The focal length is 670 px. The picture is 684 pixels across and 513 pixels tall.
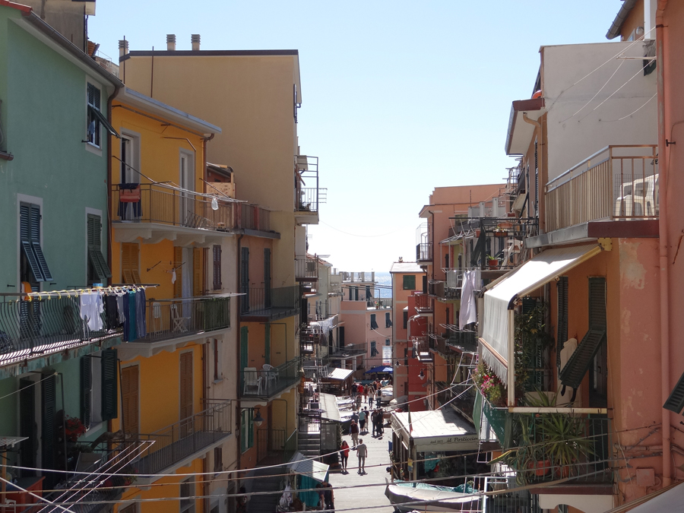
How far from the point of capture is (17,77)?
11.1 m

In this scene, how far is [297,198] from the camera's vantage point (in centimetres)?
3039

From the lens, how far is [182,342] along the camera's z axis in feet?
57.2

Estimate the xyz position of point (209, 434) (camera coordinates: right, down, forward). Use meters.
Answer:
(-3.81, 5.11, 19.38)

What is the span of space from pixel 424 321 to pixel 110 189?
3680 cm

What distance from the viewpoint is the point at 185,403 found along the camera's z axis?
783 inches

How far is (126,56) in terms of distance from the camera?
28.4m

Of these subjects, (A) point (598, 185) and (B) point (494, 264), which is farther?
(B) point (494, 264)

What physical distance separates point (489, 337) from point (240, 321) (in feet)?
47.9

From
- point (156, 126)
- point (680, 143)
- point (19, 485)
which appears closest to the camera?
point (680, 143)

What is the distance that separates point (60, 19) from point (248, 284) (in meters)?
13.6

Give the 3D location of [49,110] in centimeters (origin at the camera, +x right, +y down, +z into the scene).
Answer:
(-538, -269, 1242)

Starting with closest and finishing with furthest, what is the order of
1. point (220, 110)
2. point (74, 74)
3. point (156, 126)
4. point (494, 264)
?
1. point (74, 74)
2. point (156, 126)
3. point (494, 264)
4. point (220, 110)

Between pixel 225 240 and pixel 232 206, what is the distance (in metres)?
1.48

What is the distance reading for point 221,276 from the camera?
901 inches

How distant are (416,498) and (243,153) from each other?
16.2 metres

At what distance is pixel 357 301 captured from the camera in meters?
74.4

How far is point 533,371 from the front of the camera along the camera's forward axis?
14.0m

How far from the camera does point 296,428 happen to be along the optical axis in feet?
100

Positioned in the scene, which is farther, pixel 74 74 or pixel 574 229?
pixel 74 74

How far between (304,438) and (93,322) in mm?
22055

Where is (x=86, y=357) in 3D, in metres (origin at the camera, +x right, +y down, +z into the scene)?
(-5.32, 2.10, 14.05)
